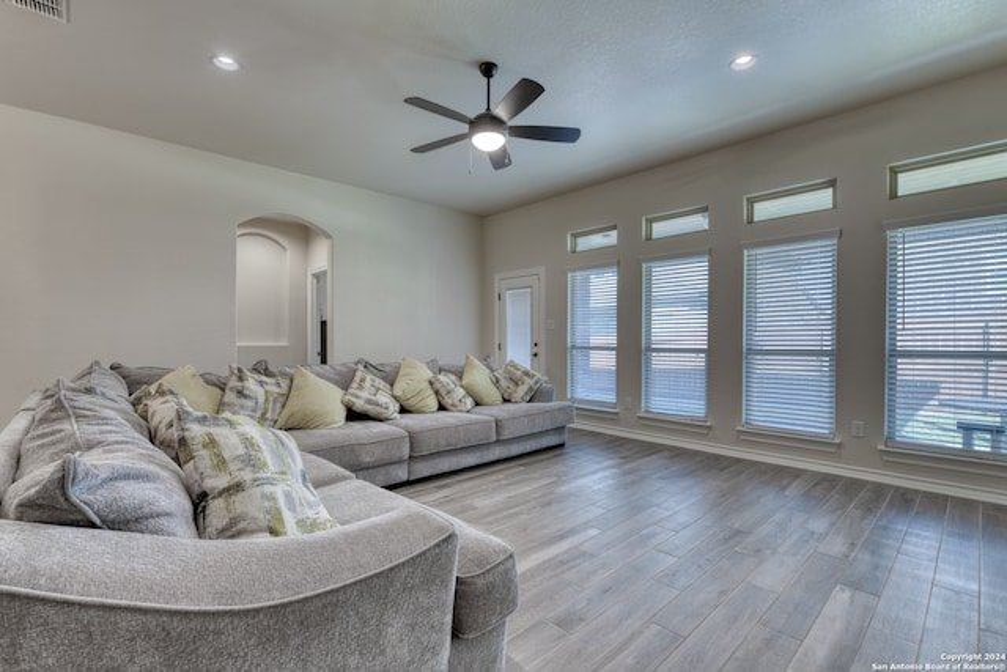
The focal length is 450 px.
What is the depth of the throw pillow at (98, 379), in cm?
242.1
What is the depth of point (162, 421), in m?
1.784
